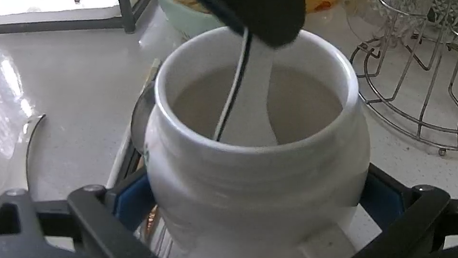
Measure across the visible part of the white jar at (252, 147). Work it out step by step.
Physical span ≈ 6.8 cm
Edge pixels: (145, 144), (369, 151)
Apparent span = √((369 - 145)² + (151 - 144)²) = 224 px
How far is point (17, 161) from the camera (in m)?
0.239
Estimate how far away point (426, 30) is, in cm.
31.0
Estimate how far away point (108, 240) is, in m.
0.064
